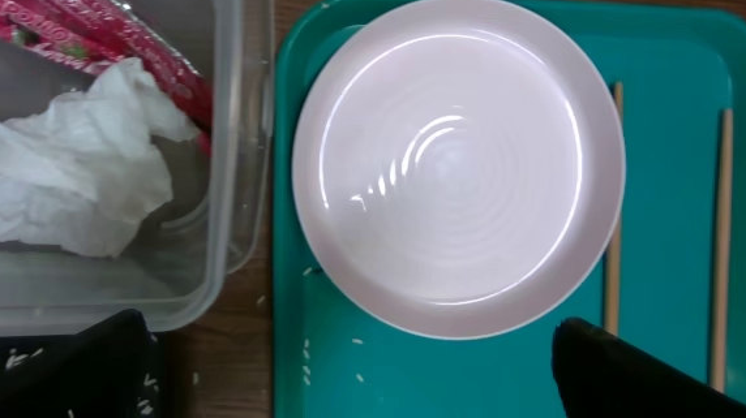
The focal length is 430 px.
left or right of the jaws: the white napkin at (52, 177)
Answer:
Confirmed: left.
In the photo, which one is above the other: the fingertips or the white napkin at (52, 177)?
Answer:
The white napkin at (52, 177) appears above the fingertips in the photo.
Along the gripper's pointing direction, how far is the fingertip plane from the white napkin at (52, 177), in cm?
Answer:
Roughly 11.1 cm ahead of the tips.
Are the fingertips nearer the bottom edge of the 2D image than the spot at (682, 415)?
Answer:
No.
